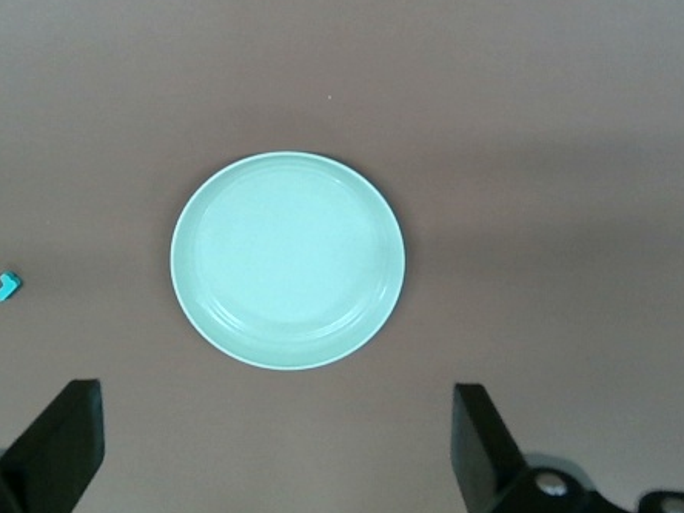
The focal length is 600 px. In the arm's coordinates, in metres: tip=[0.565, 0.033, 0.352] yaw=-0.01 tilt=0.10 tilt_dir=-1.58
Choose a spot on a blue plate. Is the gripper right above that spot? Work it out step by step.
Blue plate: pixel (285, 245)
Going straight down, the gripper lands at: (305, 164)
Gap right in the image ≈ -0.019 m
Gap up in the image ≈ -0.074 m
Image right, in the arm's axes = (cos(yaw), sin(yaw)) = (cos(-0.01), sin(-0.01)) = (1.000, -0.010)
Image up, in the arm's axes = (-sin(yaw), cos(yaw)) = (0.010, 1.000)
Move = gap right × image right + gap up × image up = -0.019 × (1.000, -0.010) + (-0.074) × (0.010, 1.000) = (-0.020, -0.074) m
Goal = tip + move = (0.565, 0.033) + (-0.020, -0.074) = (0.545, -0.041) m
Length of the move = √((-0.020)² + (-0.074)²) = 0.077 m
Lined up (within 0.02 m)? 0.077 ≥ 0.02, so no
